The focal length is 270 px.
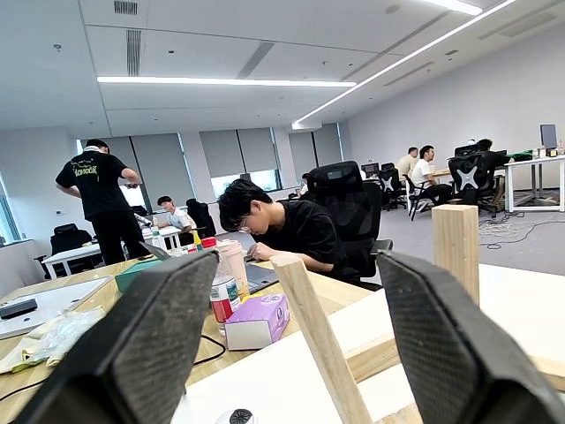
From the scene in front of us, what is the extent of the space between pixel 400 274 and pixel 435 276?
0.038 feet

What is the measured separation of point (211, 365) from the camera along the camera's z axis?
1.336ft

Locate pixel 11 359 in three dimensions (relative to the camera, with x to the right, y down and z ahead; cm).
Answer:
(-52.3, 23.6, 48.7)

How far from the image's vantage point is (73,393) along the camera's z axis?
45mm

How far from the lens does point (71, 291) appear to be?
34.36 inches

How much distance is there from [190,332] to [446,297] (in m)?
0.069

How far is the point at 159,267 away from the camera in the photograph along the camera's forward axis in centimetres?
7.3

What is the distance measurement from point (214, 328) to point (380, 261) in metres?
0.497

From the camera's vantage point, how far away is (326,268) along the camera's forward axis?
102.6 cm

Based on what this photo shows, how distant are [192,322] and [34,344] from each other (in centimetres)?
69.6

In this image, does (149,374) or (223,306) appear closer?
(149,374)

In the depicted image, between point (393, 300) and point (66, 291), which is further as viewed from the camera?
point (66, 291)

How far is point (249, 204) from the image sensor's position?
104.6 cm

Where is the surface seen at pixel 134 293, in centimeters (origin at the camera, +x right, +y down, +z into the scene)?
(-3.7, 1.4, 6.3)

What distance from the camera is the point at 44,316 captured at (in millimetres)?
702

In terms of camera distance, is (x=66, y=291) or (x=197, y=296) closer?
(x=197, y=296)

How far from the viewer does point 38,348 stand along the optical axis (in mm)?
517
